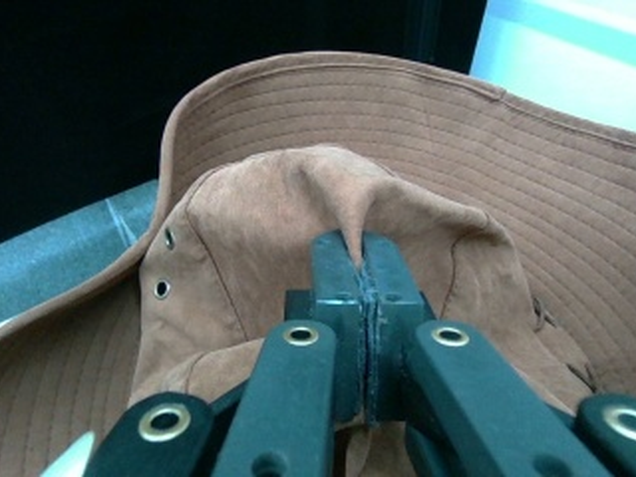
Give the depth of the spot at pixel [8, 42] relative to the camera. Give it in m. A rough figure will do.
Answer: 1.03 meters
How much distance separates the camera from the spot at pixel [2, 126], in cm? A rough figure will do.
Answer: 114 centimeters
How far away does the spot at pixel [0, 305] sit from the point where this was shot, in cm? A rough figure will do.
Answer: 134 centimeters
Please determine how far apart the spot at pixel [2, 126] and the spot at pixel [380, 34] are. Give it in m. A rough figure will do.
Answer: 1.17 meters
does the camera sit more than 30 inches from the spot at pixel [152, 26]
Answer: yes
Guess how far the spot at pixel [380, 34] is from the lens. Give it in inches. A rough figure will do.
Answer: 57 inches
